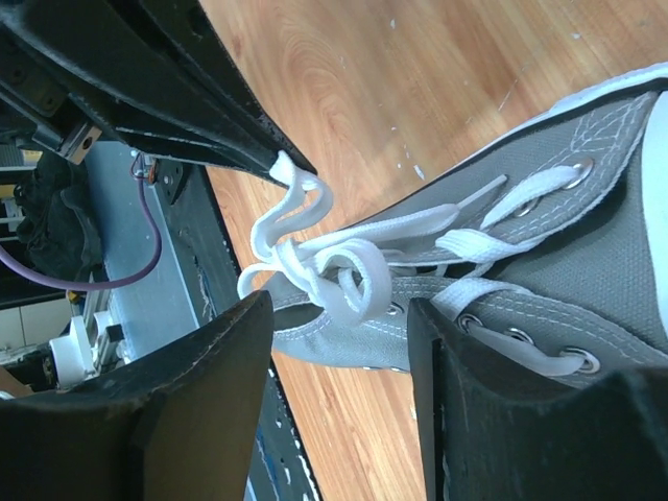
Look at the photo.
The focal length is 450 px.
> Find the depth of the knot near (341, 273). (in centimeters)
14.8 centimeters
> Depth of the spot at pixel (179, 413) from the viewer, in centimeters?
7.1 centimeters
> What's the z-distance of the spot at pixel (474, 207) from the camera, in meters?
0.138 meters
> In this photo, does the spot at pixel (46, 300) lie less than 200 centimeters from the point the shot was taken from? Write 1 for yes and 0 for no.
0
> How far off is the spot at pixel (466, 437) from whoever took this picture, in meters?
0.063 meters
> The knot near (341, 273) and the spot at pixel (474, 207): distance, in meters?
0.047 meters
